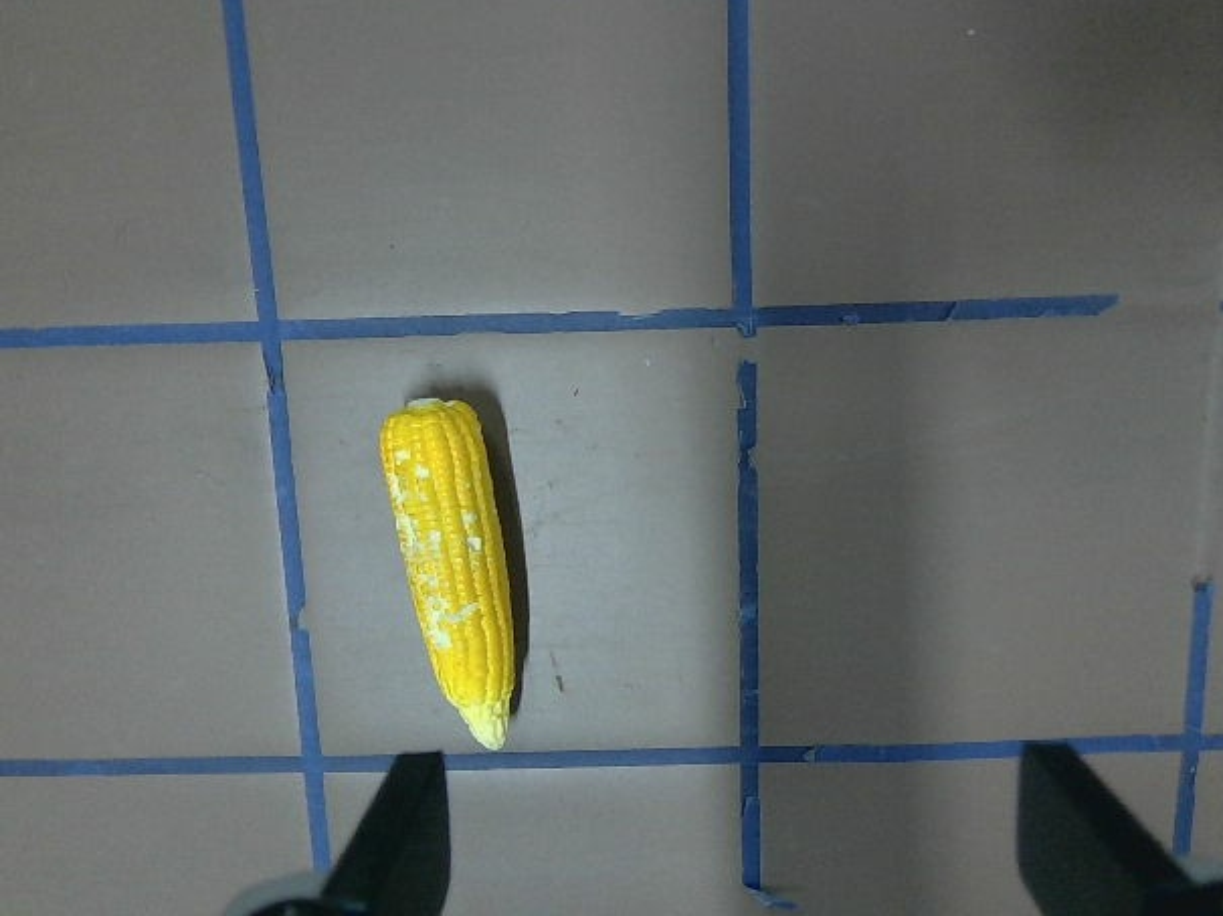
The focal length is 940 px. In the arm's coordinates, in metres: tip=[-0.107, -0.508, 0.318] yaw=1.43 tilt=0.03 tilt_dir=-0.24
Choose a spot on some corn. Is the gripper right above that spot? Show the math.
Corn: at (433, 445)
Spot straight below the gripper: (682, 457)
Gap right in the image: about -0.116 m
Gap up in the image: about 0.015 m
Image right, in the arm's axes = (cos(yaw), sin(yaw)) = (cos(1.43), sin(1.43)) = (0.140, 0.990)
Image up, in the arm's axes = (-sin(yaw), cos(yaw)) = (-0.990, 0.140)
Move = gap right * image right + gap up * image up = -0.116 * (0.140, 0.990) + 0.015 * (-0.990, 0.140) = (-0.031, -0.113) m
Target = tip + move = (-0.107, -0.508) + (-0.031, -0.113) = (-0.138, -0.621) m
Length of the move = sqrt((-0.031)^2 + (-0.113)^2) = 0.117 m
Lined up (within 0.02 m)? 0.117 >= 0.02, so no
